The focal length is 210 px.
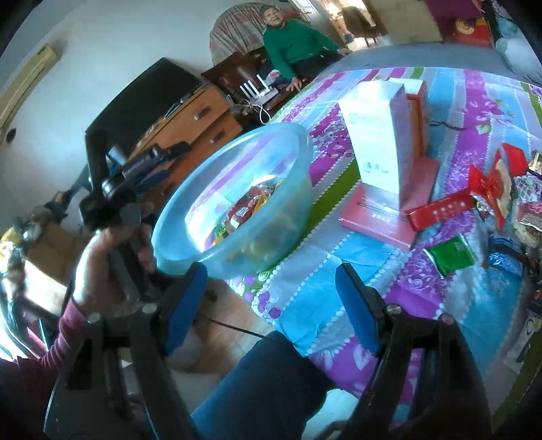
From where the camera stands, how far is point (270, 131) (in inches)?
16.06

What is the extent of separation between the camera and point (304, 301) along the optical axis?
25.8cm

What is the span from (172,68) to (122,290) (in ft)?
5.493

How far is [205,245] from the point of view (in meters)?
0.483

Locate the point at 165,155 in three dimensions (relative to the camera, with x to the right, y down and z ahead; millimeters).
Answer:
(-112, -67, 205)

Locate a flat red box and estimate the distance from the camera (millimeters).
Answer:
[383,210], 266 millimeters

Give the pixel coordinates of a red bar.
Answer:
(440, 210)

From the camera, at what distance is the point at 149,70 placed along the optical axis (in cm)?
114.3

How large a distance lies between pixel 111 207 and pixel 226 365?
1.085m

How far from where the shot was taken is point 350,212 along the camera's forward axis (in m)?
0.296

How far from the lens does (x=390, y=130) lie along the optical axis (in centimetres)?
16.8

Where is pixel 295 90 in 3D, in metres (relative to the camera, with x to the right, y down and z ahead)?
(0.223, -0.962, 1.388)

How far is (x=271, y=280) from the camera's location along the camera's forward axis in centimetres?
30.7

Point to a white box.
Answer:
[376,129]

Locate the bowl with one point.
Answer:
[271, 230]

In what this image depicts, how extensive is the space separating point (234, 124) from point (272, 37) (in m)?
0.893

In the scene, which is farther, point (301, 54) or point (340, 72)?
point (301, 54)

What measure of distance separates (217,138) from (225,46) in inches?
43.02

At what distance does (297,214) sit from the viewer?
0.982 feet

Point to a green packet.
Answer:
(451, 254)

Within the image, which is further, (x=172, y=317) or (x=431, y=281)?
(x=431, y=281)

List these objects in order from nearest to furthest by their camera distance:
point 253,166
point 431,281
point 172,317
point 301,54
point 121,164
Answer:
point 172,317 < point 431,281 < point 253,166 < point 121,164 < point 301,54
